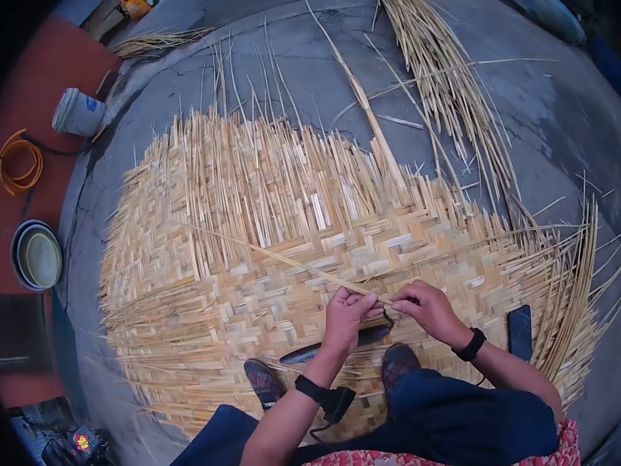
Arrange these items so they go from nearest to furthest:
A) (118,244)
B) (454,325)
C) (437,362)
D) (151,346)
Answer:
(454,325) → (437,362) → (151,346) → (118,244)

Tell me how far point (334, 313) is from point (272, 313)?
0.223m

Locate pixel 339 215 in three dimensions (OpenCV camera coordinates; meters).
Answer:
(0.064, -0.039, 0.539)

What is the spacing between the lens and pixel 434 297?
34.4cm

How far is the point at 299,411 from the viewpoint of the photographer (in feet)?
0.981

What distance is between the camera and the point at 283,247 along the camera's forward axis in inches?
22.08

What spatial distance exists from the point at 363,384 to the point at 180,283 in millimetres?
598

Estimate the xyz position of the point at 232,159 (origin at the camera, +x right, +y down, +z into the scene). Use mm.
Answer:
(-230, -217, 653)

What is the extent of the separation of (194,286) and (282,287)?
28.6 cm

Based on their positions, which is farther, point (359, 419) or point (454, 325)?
point (359, 419)

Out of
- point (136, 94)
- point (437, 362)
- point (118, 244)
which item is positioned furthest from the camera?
point (136, 94)

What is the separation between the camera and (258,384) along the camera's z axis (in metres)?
0.496

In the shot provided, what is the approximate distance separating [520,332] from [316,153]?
2.311 feet

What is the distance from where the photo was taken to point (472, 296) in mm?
449

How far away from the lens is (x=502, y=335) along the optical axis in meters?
0.412

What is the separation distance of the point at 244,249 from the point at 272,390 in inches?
14.39

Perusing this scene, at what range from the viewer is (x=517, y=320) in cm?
39.9

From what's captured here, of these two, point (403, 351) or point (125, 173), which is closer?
point (403, 351)

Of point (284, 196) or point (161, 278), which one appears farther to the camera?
point (161, 278)

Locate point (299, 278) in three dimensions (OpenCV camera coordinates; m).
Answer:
(-0.026, 0.107, 0.554)

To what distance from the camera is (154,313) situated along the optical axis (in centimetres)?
67.8

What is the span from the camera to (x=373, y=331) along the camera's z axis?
19.83 inches

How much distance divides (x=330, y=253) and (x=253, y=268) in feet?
0.653
